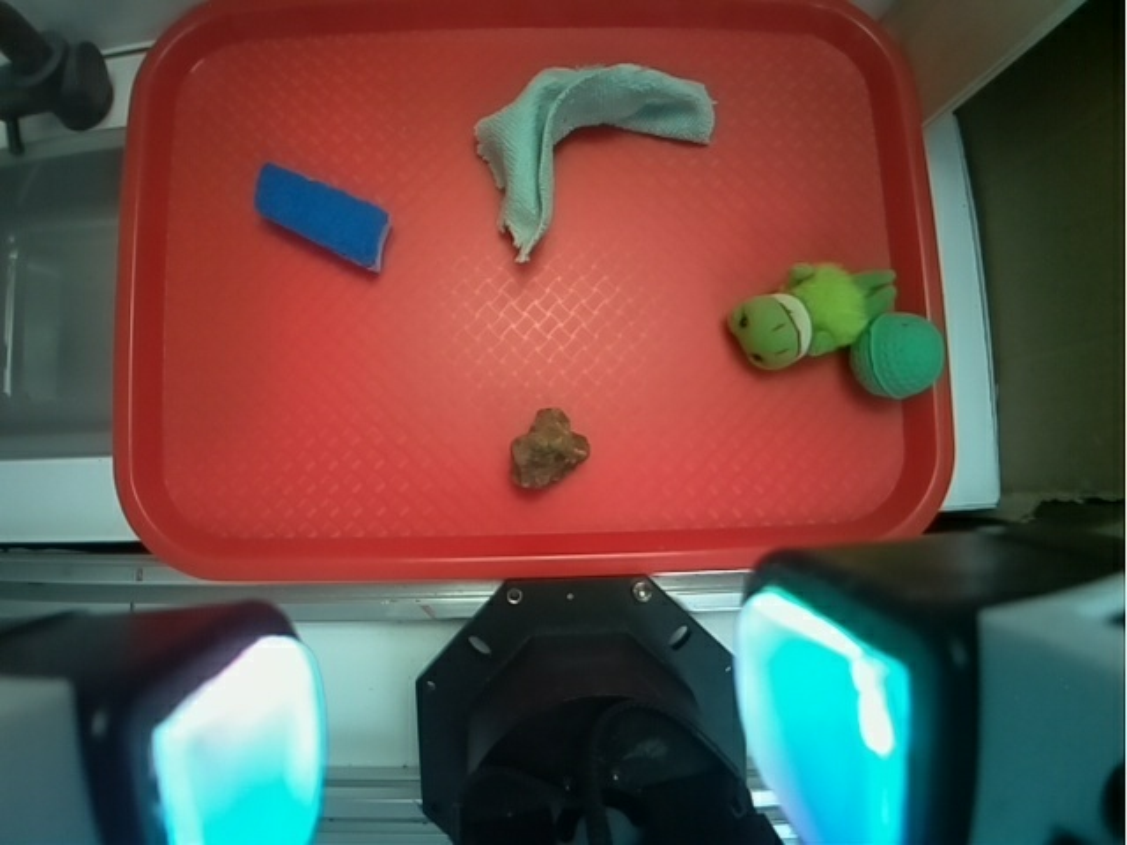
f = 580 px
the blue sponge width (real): 0.027 m
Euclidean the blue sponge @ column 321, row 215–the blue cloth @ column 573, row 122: 0.126 m
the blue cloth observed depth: 0.269 m
